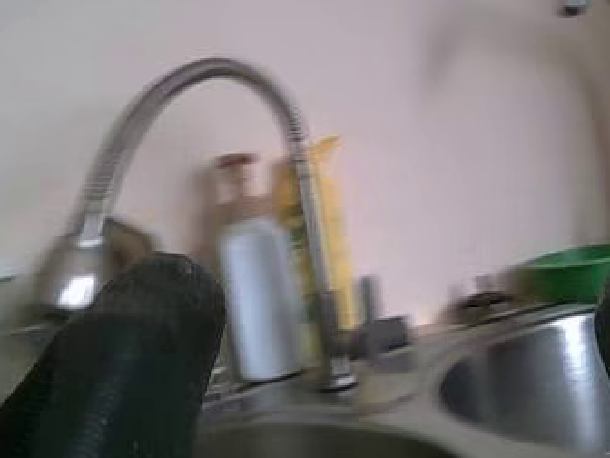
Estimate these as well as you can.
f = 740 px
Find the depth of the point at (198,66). about 492 mm
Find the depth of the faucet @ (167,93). about 472 mm
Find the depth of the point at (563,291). about 715 mm
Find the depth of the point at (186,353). about 85 mm
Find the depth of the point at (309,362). about 620 mm
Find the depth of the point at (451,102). about 764 mm
